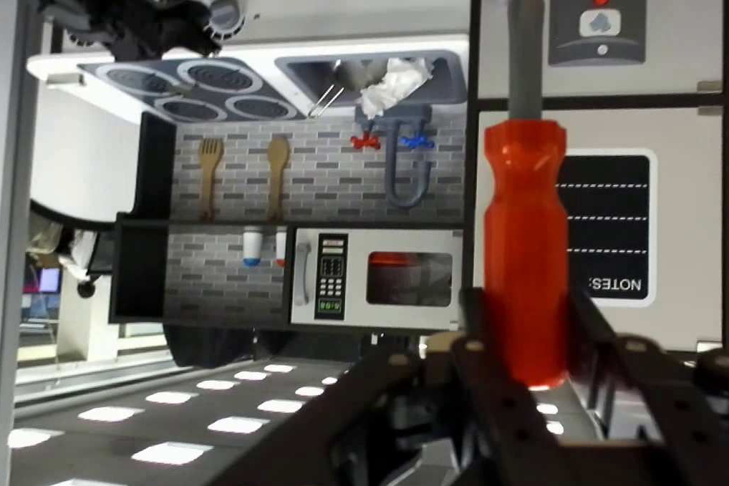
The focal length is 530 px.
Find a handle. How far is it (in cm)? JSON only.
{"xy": [300, 295], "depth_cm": 85.0}
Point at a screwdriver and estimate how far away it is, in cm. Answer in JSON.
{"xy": [526, 231], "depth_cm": 15.8}
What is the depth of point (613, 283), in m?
0.612
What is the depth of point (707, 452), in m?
0.084
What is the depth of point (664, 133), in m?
0.616
